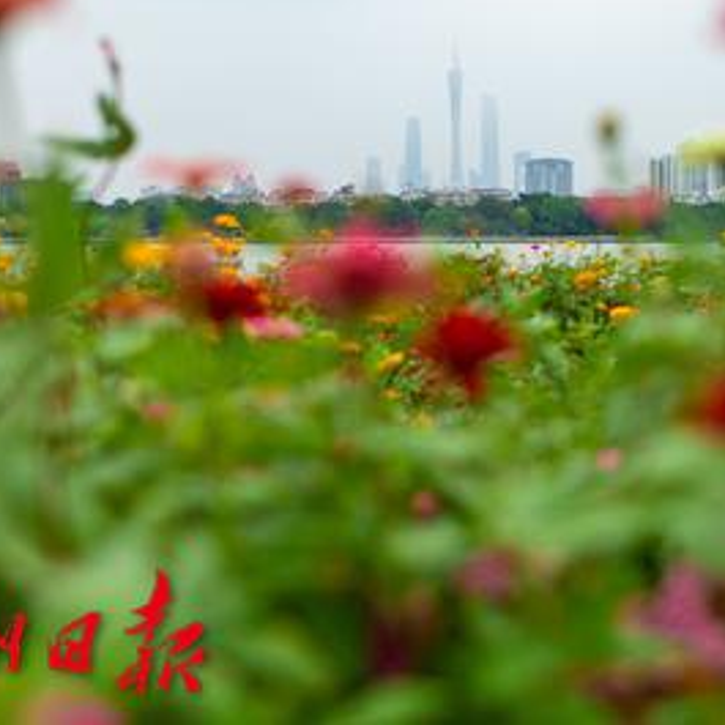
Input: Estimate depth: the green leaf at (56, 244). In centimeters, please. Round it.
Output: 90 cm
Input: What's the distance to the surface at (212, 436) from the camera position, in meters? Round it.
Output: 0.97 m
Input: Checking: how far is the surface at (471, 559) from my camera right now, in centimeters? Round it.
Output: 88 cm
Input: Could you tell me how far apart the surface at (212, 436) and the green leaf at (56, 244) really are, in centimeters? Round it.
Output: 13 cm
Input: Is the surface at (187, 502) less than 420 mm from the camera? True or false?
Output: false
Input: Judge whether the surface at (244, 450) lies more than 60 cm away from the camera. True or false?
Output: true
